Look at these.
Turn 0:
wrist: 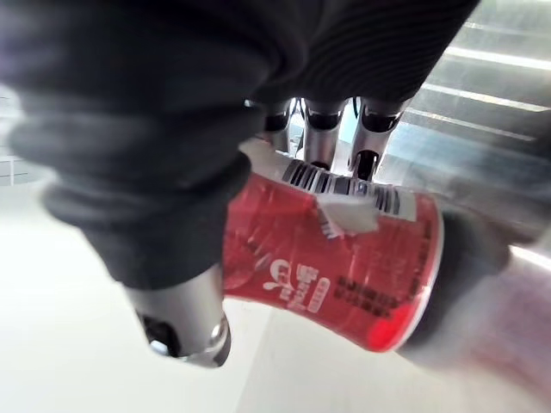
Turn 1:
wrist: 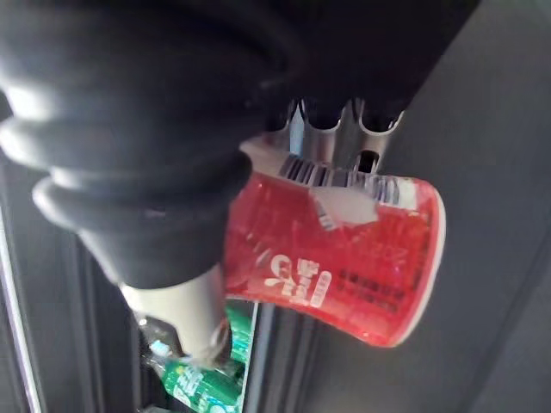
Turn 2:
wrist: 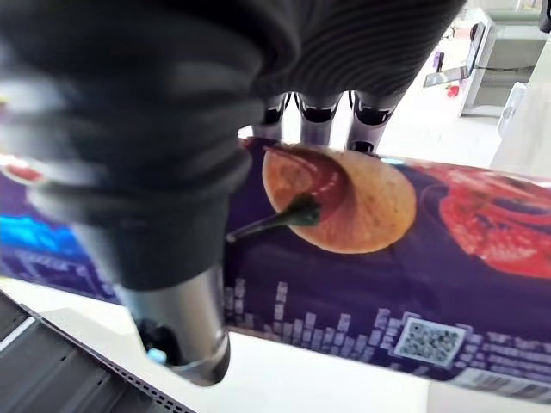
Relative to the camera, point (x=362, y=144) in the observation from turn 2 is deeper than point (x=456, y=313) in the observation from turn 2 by 55 millimeters.
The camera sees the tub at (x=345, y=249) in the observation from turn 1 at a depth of 85 millimeters.
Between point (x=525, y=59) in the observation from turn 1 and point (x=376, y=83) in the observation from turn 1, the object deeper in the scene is point (x=525, y=59) in the observation from turn 1.
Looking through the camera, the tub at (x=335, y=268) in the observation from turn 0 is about 111 millimeters away.
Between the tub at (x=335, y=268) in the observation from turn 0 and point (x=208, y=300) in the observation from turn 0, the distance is 58 millimeters.
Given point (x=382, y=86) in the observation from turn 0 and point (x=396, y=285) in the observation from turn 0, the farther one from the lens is point (x=396, y=285) in the observation from turn 0.
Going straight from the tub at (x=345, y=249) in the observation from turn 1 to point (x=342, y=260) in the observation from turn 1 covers 4 millimeters.
